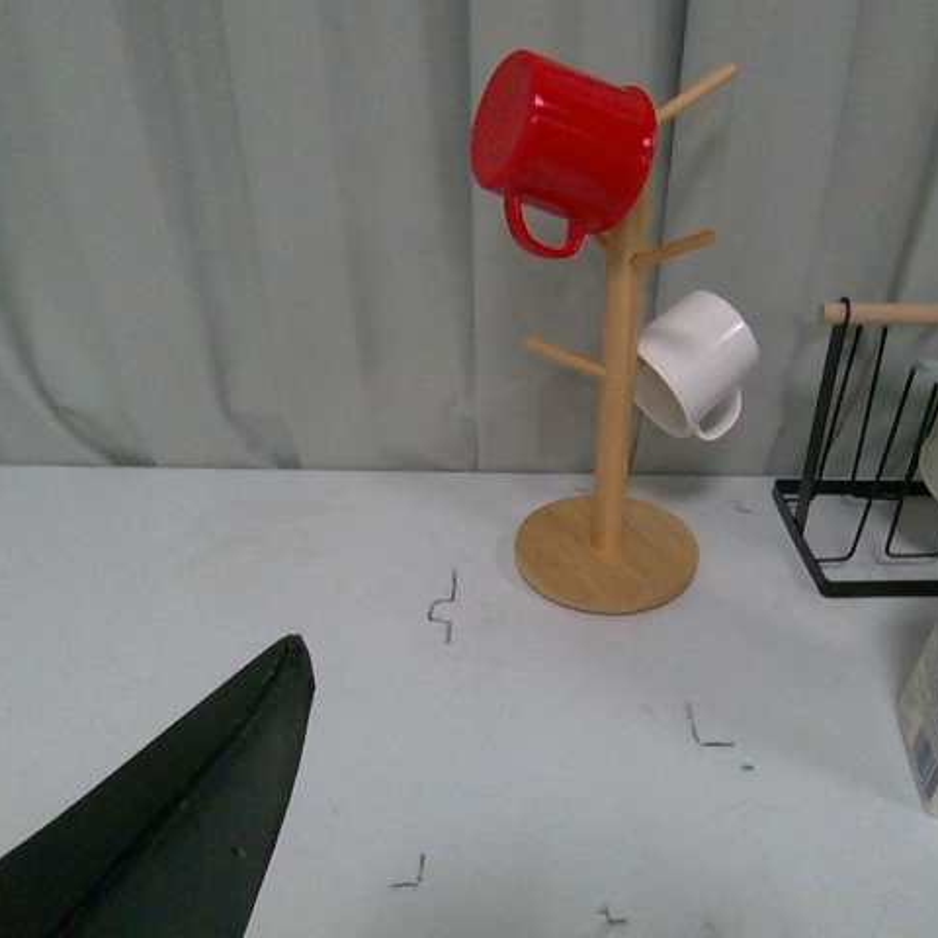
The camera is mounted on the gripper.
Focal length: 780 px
(1) Per the end effector's camera, does it need to go up or down to point at the cup at x=563, y=145?
Solution: up
(2) How far ahead, along the approach direction, is the cup at x=563, y=145 from the gripper fingers (inches)? No need to be exact.
Solution: 12 inches
